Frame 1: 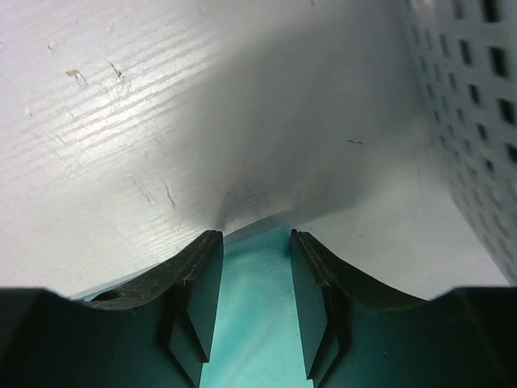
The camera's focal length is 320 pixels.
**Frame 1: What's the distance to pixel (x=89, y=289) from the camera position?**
roughly 16.8 cm

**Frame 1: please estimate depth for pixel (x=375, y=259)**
roughly 17.4 cm

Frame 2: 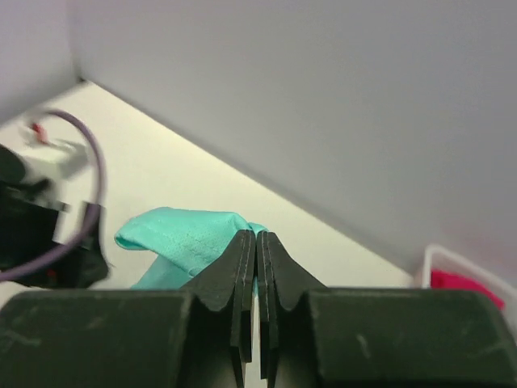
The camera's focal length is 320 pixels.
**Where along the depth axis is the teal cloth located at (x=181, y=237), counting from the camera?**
roughly 14.4 cm

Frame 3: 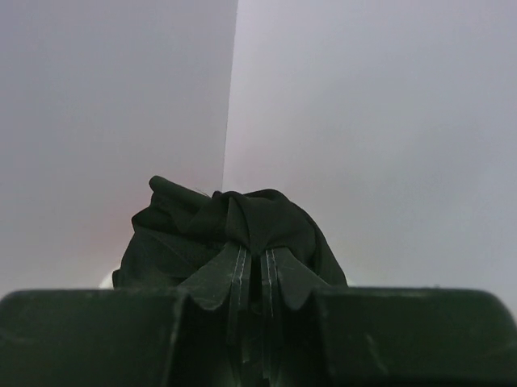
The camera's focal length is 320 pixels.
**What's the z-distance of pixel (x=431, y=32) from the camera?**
roughly 25.5 cm

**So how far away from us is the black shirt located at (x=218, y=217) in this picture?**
roughly 14.4 cm

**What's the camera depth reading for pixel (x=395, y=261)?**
roughly 40.1 cm

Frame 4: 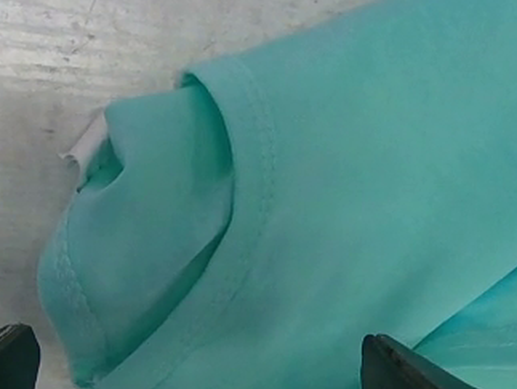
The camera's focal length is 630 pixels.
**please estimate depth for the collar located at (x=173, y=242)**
roughly 17.8 cm

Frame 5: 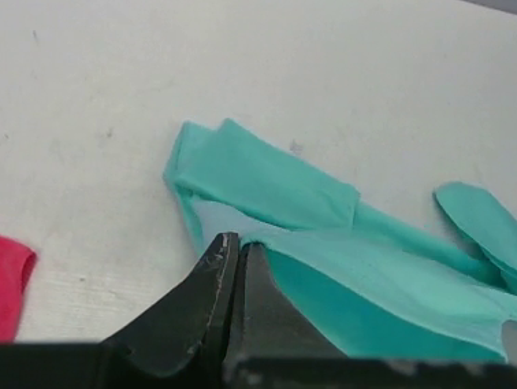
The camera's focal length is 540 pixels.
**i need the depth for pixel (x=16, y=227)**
roughly 48.8 cm

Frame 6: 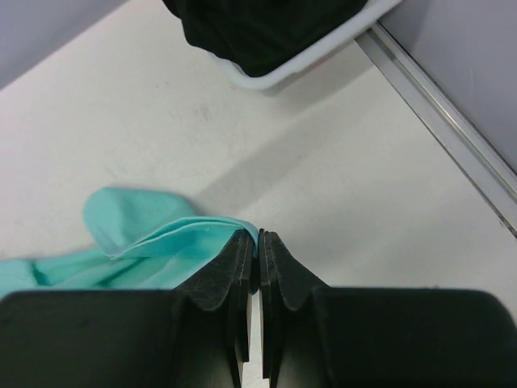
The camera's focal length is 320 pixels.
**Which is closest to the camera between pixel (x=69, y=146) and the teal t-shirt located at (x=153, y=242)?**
the teal t-shirt located at (x=153, y=242)

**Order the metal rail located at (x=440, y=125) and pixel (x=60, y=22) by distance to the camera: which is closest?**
the metal rail located at (x=440, y=125)

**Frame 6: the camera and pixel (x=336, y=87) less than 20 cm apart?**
no

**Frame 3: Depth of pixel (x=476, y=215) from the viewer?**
roughly 30.7 cm

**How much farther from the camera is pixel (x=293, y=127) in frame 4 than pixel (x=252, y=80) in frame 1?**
5.9 cm

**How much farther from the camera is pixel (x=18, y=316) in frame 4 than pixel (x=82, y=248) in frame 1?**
3.2 cm

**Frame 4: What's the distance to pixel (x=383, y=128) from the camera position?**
roughly 20.4 cm

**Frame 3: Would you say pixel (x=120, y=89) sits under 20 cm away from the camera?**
no

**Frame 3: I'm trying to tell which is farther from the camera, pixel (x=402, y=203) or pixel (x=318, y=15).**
pixel (x=402, y=203)

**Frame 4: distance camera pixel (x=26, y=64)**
roughly 18.1 cm

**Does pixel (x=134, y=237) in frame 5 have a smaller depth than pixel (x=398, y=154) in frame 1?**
no

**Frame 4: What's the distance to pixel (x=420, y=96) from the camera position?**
roughly 20.9 cm

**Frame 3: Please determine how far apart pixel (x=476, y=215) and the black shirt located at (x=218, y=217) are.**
roughly 28.3 cm

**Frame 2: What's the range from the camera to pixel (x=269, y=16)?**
roughly 52.9 cm

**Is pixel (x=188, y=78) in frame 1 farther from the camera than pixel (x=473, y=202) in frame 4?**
no

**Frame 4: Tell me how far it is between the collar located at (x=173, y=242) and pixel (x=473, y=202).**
roughly 10.7 cm

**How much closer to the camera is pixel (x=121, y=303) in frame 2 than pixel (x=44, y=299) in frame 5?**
44.2 cm

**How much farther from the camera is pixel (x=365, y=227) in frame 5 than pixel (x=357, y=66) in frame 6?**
11.1 cm

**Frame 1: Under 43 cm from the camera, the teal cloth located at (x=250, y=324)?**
yes

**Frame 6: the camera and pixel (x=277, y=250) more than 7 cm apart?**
yes

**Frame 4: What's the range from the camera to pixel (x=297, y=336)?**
roughly 20.3 cm

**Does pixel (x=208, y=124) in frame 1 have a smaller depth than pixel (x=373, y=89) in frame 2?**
yes

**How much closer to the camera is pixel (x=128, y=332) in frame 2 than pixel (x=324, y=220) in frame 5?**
50.4 cm

